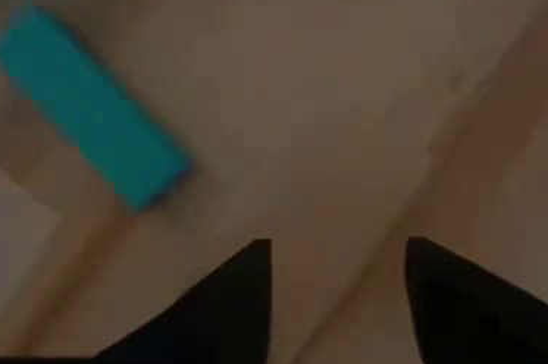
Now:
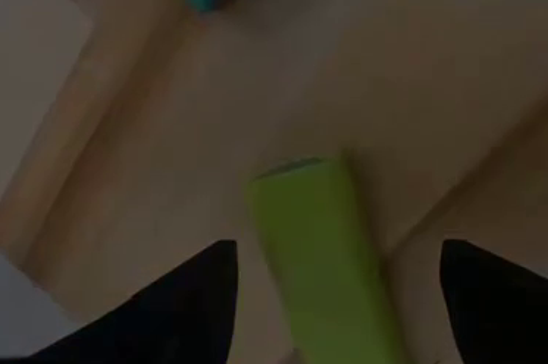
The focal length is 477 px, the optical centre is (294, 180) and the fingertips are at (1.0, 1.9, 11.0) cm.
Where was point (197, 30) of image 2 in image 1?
[132, 226]
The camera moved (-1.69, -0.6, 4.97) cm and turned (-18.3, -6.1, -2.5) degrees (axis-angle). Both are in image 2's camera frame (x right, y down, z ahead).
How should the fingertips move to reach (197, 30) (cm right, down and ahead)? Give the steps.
In image 1: (132, 226)
Lens distortion: too large to triangulate
Depth by eye ≈ 11.1 cm
Right of the camera = (x - centre x) × depth / focal length = (197 - 294) × 11.1 / 477 = -2.3 cm
Down from the camera = (y - centre y) × depth / focal length = (30 - 180) × 11.1 / 477 = -3.5 cm
Offset = (right, down, depth) - fingertips = (-2.3, -3.5, 11.1) - (1.0, 1.9, 11.0) = (-3.3, -5.4, 0.1) cm
If I closed now, would that point be between the fingertips? no
